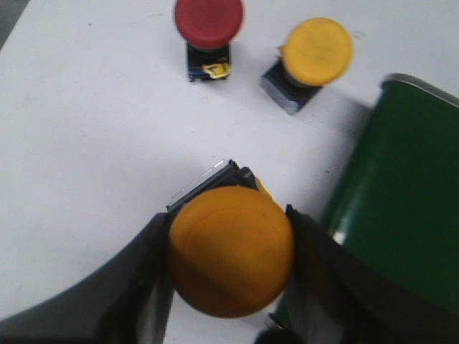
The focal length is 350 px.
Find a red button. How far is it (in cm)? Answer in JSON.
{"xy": [208, 23], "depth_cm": 19.0}
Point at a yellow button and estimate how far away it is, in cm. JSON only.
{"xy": [318, 48], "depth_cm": 19.3}
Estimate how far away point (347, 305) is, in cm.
7.3
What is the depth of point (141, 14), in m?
0.27
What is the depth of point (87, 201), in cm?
25.2
